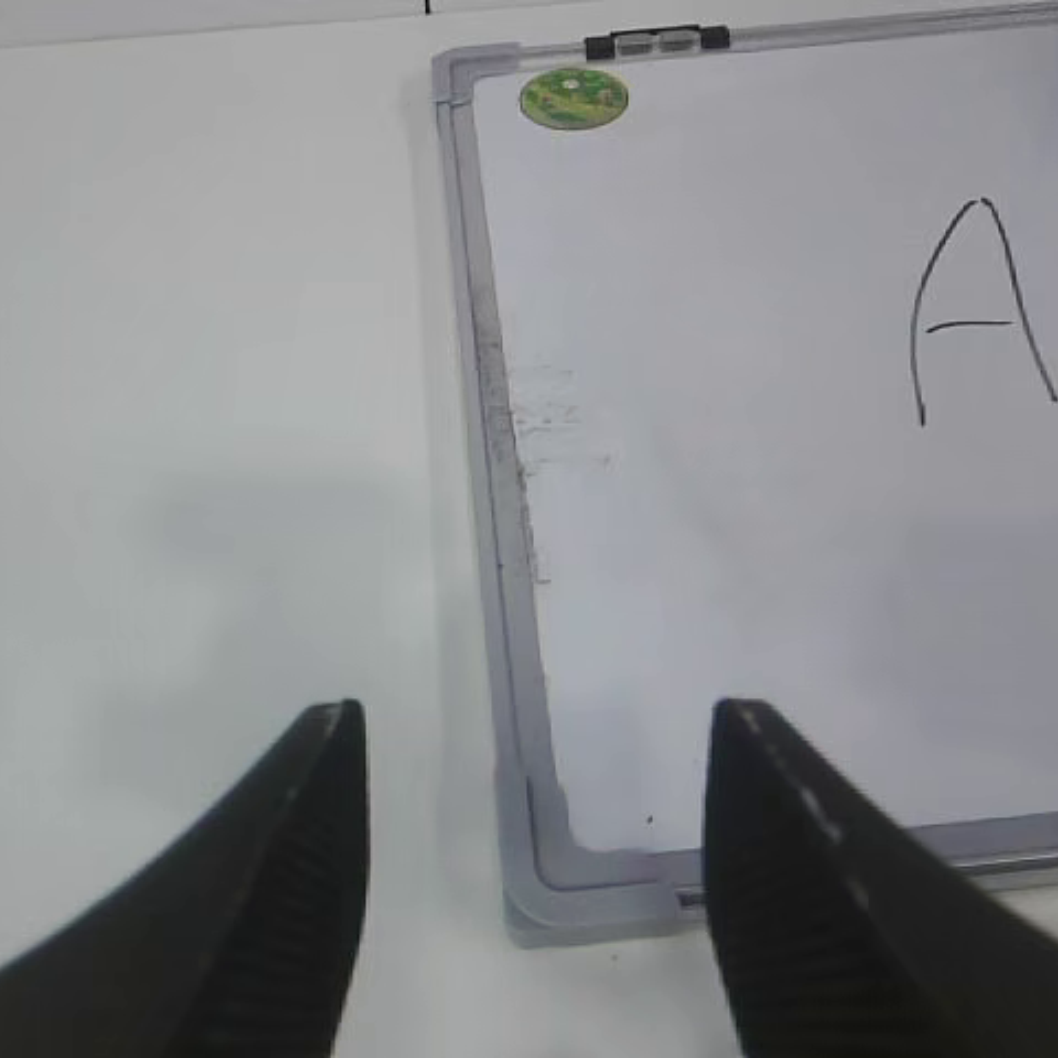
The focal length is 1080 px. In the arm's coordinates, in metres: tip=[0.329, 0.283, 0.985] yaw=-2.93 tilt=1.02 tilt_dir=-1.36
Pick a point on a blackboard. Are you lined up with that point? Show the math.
Blackboard: at (737, 552)
Where the gripper would land if lowered vertically: below the image
Offset right in the image ≈ 0.074 m
Offset up in the image ≈ 0.164 m
Image right, in the arm's axes = (cos(yaw), sin(yaw)) = (cos(-2.93), sin(-2.93)) = (-0.978, -0.210)
Image up, in the arm's axes = (-sin(yaw), cos(yaw)) = (0.210, -0.978)
Move = offset right × image right + offset up × image up = 0.074 × (-0.978, -0.210) + 0.164 × (0.210, -0.978) = (-0.038, -0.176) m
Goal = tip + move = (0.329, 0.283) + (-0.038, -0.176) = (0.291, 0.107) m
Distance to move = √((-0.038)² + (-0.176)²) = 0.180 m
Lined up (within 0.02 m)? 0.180 ≥ 0.02, so no
